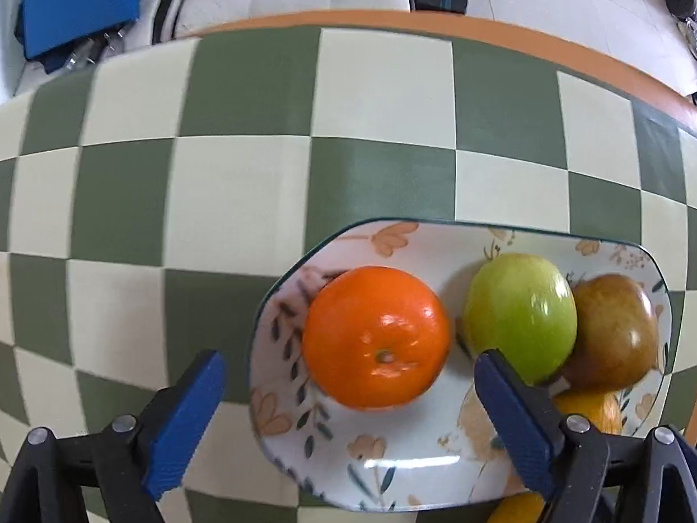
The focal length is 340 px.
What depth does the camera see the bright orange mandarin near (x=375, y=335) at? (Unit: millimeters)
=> 121 mm.
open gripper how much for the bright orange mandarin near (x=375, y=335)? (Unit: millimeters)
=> 60 mm.
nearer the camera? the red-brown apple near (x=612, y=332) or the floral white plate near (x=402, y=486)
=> The red-brown apple.
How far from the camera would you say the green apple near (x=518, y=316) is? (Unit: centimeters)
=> 12.5 cm.
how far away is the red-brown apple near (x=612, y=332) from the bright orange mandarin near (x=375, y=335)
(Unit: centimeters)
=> 11.4 cm.
